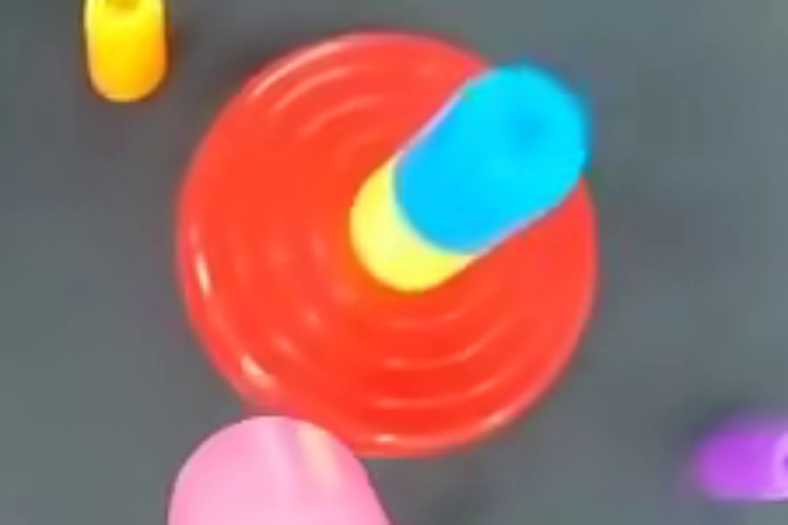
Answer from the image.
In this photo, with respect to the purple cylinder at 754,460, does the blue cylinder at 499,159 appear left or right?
left

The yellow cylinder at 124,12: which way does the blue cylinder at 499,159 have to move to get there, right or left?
left

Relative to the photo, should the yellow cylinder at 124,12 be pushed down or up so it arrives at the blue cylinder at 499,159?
down

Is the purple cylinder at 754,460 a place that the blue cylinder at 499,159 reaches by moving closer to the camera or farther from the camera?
farther

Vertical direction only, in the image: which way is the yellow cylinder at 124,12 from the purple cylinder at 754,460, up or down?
up

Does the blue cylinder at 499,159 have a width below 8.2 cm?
yes

